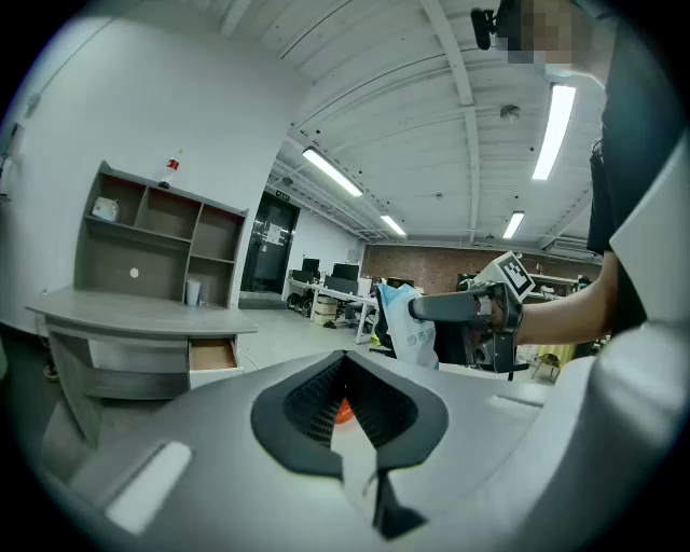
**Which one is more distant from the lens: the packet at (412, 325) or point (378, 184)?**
point (378, 184)

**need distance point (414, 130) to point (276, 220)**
3.50 meters

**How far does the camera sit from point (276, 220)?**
3.87 meters

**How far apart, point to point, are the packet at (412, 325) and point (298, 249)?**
4.36 meters

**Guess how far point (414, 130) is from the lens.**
1.55 meters

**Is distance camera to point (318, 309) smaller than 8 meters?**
yes

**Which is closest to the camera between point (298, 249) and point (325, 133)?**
point (325, 133)

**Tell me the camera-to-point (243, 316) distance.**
0.79 meters

